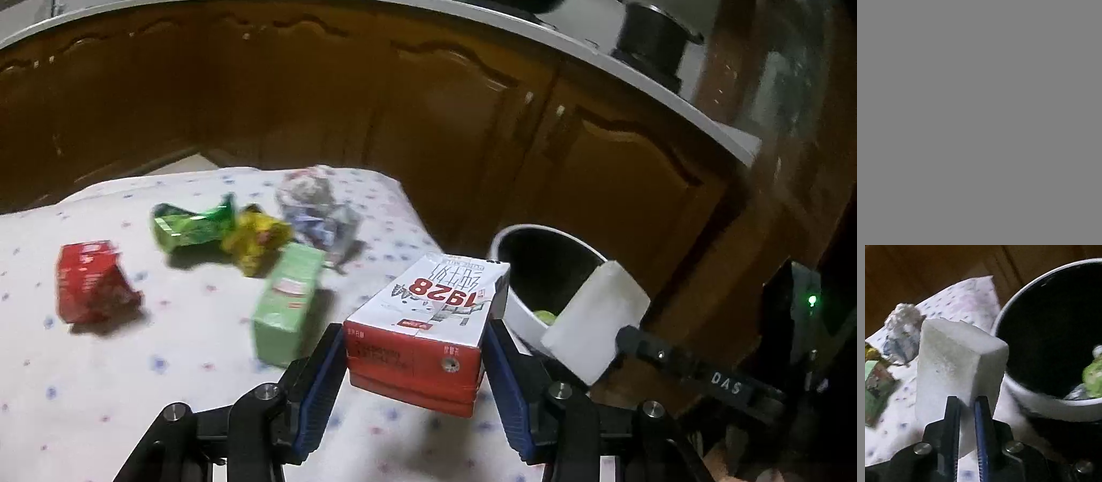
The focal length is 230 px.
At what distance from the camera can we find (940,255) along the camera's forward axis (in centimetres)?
110.2

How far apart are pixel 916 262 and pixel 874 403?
4.302 ft

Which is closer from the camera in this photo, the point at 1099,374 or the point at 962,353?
the point at 962,353

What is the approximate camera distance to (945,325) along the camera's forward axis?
128 millimetres

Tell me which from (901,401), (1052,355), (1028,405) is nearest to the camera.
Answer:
(1028,405)

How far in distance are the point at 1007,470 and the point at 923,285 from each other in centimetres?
167.3

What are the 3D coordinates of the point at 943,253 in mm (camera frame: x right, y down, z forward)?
(-196, -548, 1063)

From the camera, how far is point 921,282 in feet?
5.108

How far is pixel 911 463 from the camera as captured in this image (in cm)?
7.1

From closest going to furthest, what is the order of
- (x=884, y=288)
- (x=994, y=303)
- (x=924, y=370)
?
(x=924, y=370), (x=994, y=303), (x=884, y=288)

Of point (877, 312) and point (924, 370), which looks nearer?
point (924, 370)

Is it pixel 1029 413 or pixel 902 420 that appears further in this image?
pixel 902 420

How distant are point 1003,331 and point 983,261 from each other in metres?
0.755

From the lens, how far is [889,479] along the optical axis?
62 millimetres

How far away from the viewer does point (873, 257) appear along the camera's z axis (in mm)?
1293

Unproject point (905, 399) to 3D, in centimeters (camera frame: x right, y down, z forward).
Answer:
(-10.0, 4.8, 28.8)

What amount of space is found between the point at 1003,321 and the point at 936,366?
0.507ft

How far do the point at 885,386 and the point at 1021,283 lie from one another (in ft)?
2.325

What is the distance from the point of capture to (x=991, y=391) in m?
0.124

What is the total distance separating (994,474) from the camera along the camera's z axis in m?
0.072

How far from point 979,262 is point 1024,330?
0.759 m

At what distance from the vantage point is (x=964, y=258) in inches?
38.68

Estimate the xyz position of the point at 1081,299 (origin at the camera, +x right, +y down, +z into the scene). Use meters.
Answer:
(0.135, -0.084, 0.288)
